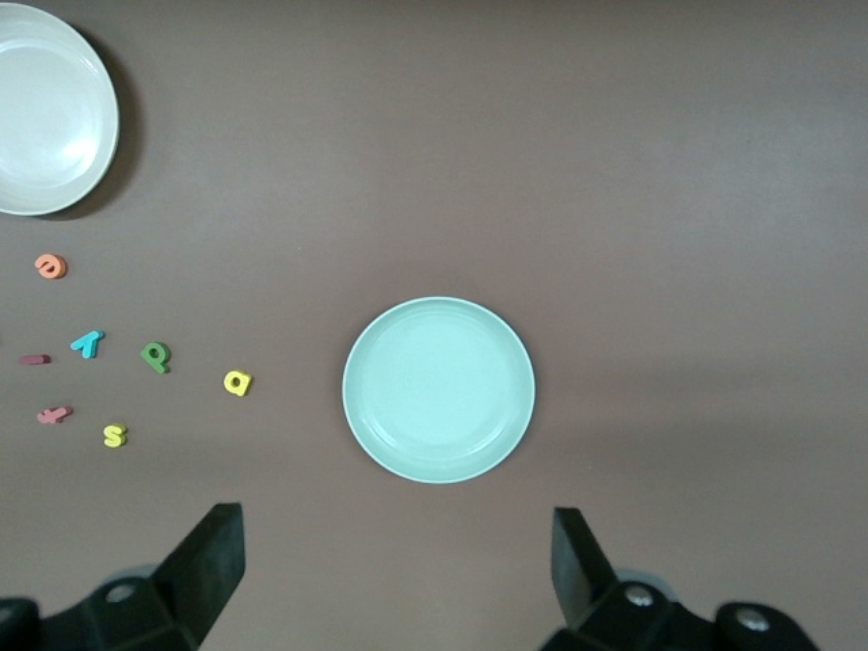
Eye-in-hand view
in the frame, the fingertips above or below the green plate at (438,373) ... below
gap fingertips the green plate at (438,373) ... 39.7 centimetres
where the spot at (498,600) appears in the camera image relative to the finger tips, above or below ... below
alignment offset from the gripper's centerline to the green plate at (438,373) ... 1.6 centimetres to the right / 3.5 centimetres down
